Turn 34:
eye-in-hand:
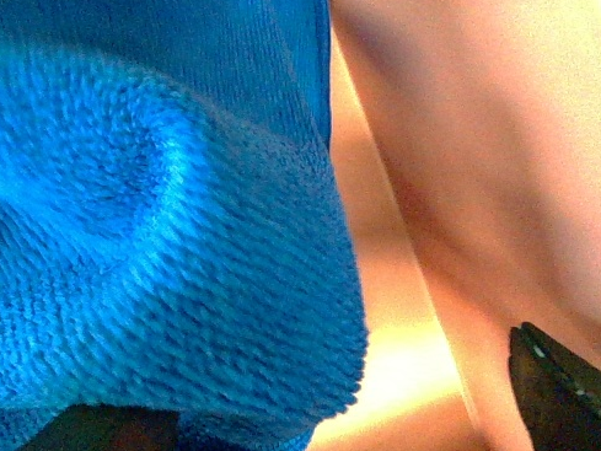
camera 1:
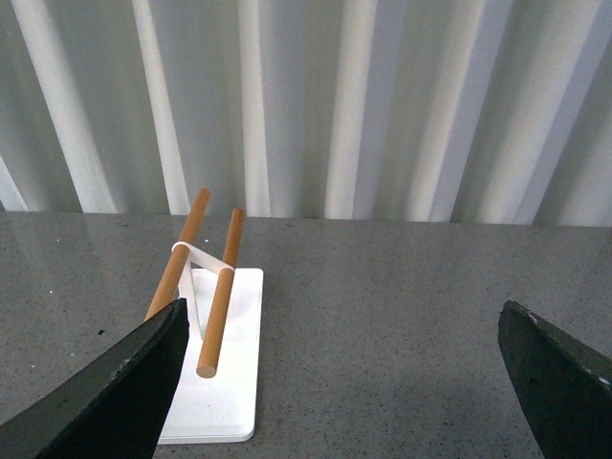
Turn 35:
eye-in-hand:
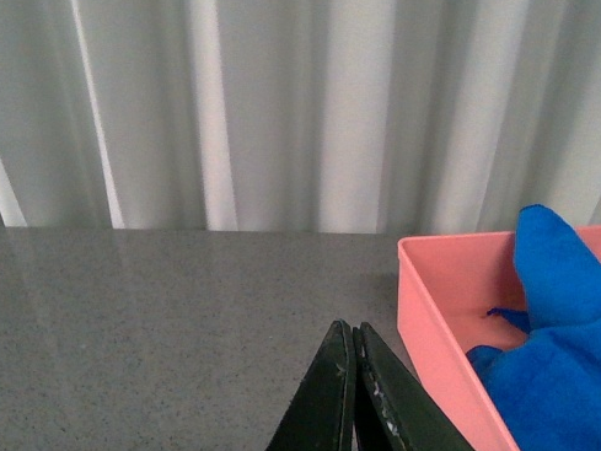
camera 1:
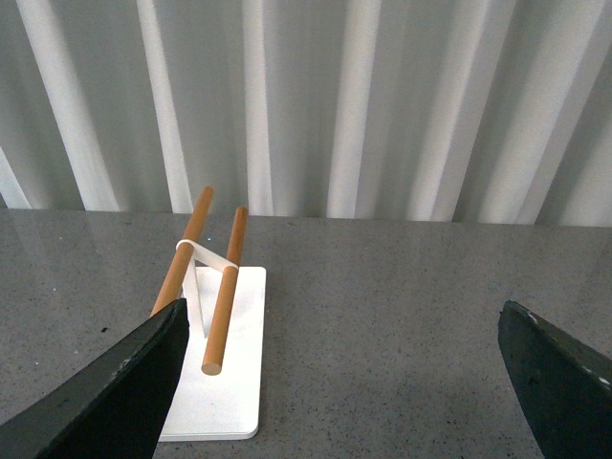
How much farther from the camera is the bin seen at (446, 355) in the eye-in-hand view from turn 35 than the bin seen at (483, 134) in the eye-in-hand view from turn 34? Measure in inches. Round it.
10 inches.
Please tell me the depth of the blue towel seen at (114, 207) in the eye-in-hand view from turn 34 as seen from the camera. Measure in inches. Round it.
3 inches.
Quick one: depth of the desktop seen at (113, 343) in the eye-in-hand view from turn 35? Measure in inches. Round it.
20 inches.
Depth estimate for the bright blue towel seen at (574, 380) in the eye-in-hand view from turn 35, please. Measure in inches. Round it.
14 inches.
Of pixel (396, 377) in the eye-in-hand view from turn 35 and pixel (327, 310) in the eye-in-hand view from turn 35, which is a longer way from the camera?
Pixel (327, 310) in the eye-in-hand view from turn 35.
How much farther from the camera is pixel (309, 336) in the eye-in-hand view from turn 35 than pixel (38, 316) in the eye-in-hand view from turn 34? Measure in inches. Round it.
17 inches.
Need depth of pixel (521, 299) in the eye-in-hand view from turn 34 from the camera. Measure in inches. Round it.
5 inches.
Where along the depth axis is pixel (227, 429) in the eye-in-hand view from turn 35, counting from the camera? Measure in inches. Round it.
16 inches.
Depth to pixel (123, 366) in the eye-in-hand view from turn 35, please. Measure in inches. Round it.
19 inches.
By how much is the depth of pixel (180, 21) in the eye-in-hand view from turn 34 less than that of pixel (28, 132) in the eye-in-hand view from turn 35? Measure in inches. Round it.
21 inches.
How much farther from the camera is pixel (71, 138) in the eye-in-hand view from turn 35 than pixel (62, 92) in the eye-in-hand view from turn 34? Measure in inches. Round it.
24 inches.
